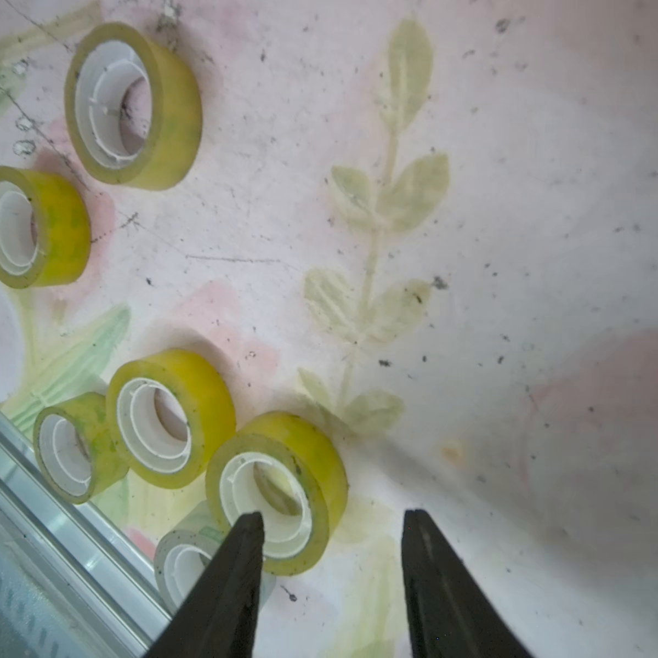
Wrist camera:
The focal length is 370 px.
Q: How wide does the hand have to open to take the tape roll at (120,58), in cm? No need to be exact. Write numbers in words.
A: five centimetres
